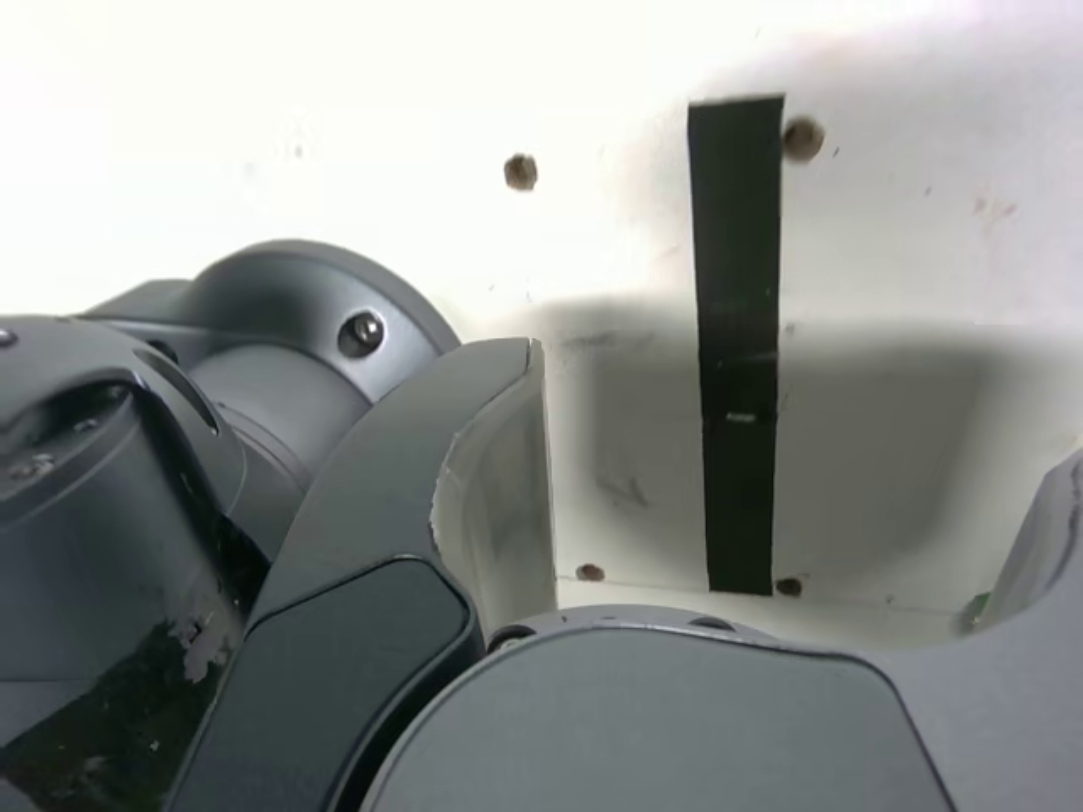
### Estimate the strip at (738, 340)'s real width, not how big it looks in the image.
Roughly 1.9 centimeters

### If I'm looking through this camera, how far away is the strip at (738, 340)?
Roughly 17.0 centimeters

